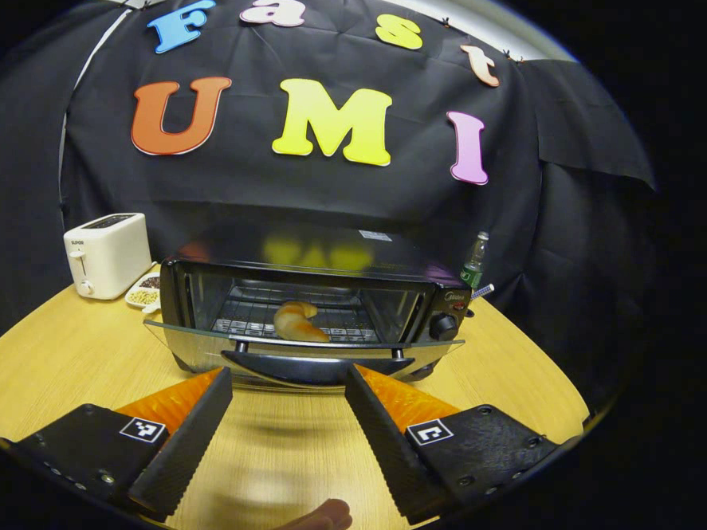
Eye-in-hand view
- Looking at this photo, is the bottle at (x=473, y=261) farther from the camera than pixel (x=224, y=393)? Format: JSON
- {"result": true}
